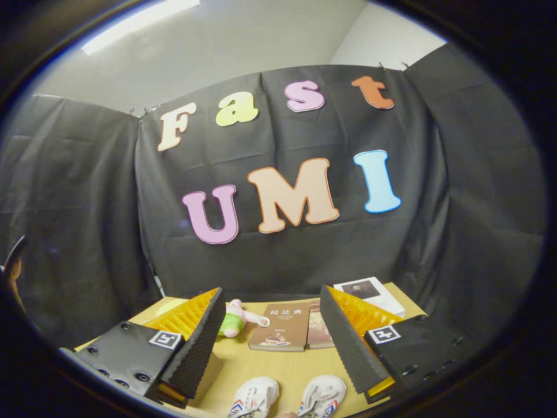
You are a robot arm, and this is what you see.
How far are the small soft toy @ (237,319) and the brown book @ (281,328) from each other? [inches] Digits only. 6
Please report the distance between the lens and the small soft toy @ (237,319). [inches] Digits only. 20
If you stretched a string from point (190,90) straight to the white book @ (371,291), how long would it be? [inches] Digits only. 69
Can you tell how far the brown book @ (281,328) is from the camera? [inches] Digits only. 20
Figure out whether the white book @ (371,291) or point (401,114) is nearer the camera. white book @ (371,291)
Please compare point (190,90) and point (372,150) and say which is nearer to the camera. point (372,150)
